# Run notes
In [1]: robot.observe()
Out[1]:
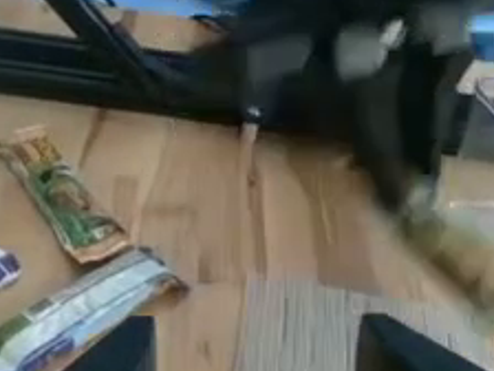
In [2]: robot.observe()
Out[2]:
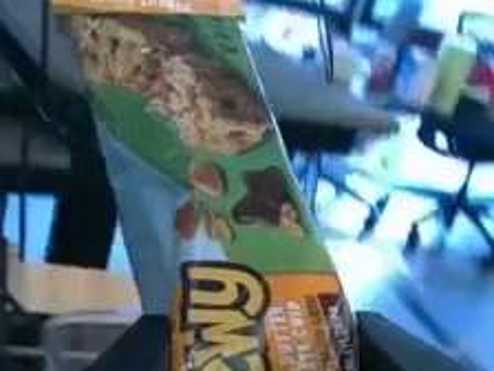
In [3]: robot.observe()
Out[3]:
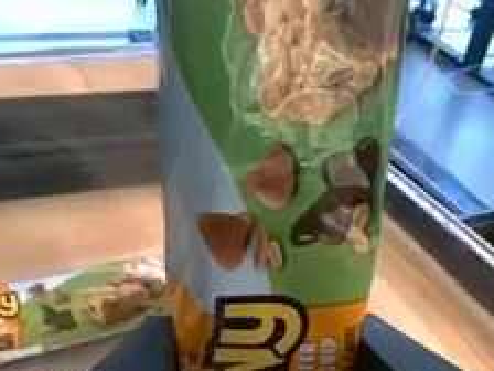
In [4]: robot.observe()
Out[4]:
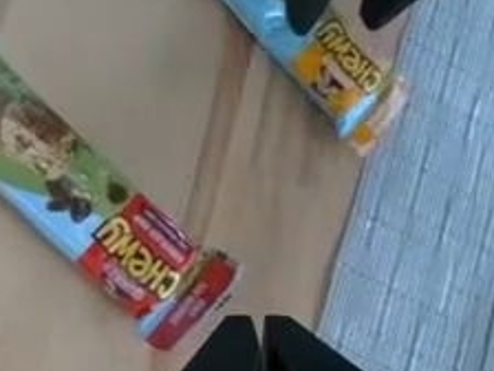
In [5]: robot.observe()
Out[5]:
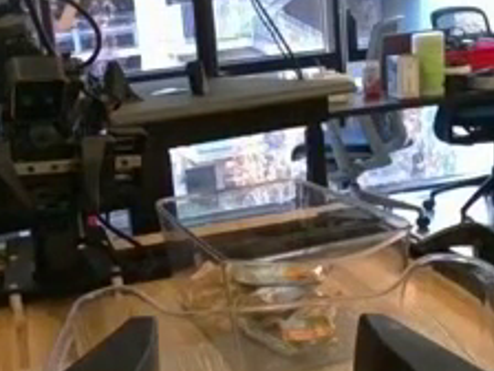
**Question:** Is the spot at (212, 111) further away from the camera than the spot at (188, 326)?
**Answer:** Yes

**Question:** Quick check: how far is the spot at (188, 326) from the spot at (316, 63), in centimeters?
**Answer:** About 320.3 cm

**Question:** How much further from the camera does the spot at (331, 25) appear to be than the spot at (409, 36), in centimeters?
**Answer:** About 102.0 cm

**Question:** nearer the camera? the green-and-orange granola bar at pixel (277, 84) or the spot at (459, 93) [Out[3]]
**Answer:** The green-and-orange granola bar at pixel (277, 84)

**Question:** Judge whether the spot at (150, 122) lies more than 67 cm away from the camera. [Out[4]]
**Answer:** No

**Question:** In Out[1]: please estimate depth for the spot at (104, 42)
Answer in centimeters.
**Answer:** About 53.8 cm

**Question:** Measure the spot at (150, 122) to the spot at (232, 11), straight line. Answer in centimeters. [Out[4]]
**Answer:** About 6.2 cm

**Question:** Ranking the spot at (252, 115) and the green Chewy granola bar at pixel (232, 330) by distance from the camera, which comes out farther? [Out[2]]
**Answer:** The spot at (252, 115)

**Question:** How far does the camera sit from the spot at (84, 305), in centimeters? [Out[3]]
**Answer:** About 27.6 cm

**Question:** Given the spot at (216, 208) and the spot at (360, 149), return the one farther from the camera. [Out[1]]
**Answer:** The spot at (216, 208)

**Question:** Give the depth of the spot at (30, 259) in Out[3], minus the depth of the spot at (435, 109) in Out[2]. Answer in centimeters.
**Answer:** -198.9 cm

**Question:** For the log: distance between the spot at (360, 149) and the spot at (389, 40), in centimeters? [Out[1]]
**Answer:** About 5.1 cm

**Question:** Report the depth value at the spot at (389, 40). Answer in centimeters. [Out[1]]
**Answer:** About 32.2 cm

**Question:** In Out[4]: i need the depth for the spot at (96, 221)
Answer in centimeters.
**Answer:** About 23.5 cm

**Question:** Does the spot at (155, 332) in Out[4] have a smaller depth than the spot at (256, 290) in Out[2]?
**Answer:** No

